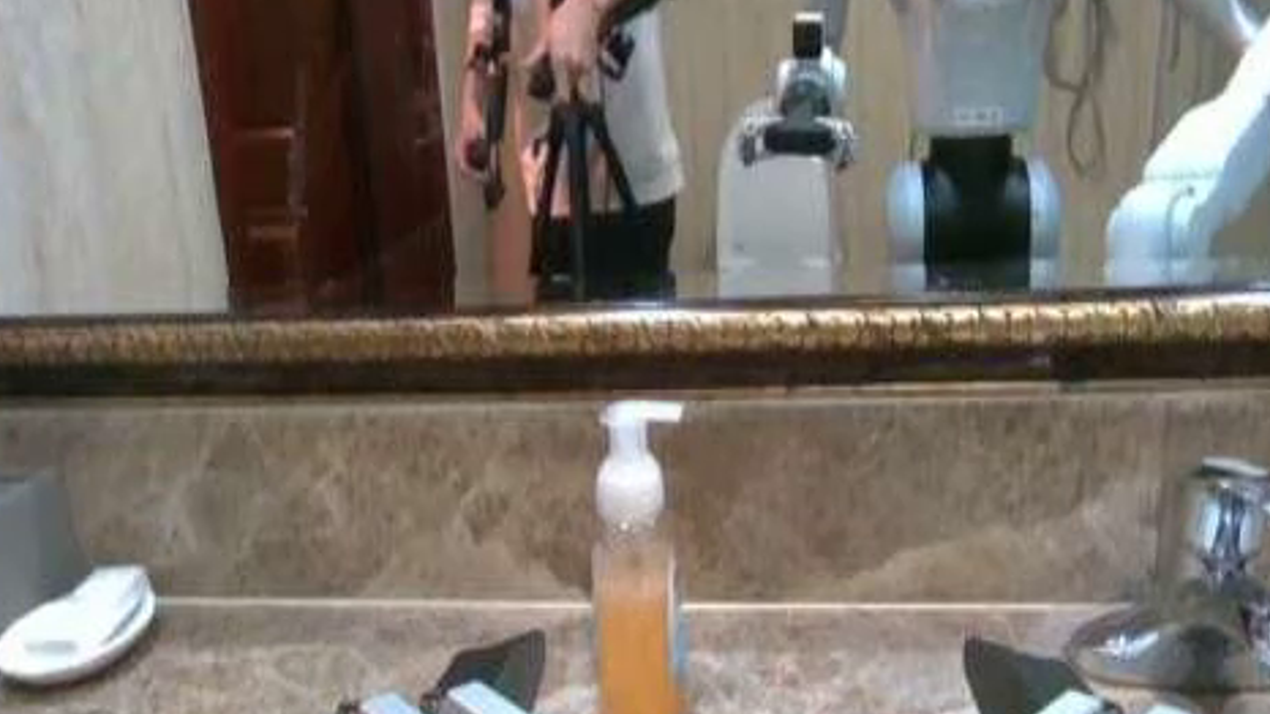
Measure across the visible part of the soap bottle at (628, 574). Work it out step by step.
Physical size ~ 4.8 cm
Edge pixels: (592, 575), (674, 574)
Apparent size = sqrt((674 - 592)**2 + (575 - 574)**2) = 82 px
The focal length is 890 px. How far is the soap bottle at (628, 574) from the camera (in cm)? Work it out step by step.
Distance = focal length * physical size / apparent size = 890 * 4.8 / 82 = 52.1 cm
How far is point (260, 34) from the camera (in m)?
1.805
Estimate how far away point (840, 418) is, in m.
0.604
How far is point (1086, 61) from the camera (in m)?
2.591
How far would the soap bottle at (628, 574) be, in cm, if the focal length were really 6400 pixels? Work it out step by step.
Distance = focal length * physical size / apparent size = 6400 * 4.8 / 82 = 374.6 cm
